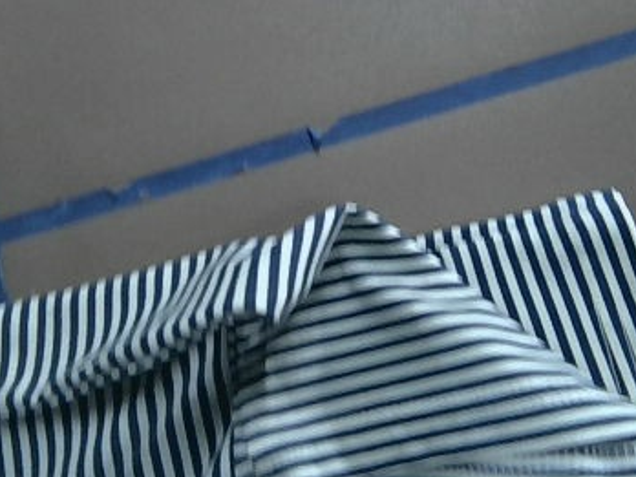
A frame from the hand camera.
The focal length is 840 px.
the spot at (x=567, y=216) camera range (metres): 0.288
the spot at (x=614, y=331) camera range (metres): 0.279
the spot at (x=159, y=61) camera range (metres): 0.317
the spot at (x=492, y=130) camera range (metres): 0.302
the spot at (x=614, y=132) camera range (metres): 0.299
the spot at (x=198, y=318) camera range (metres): 0.278
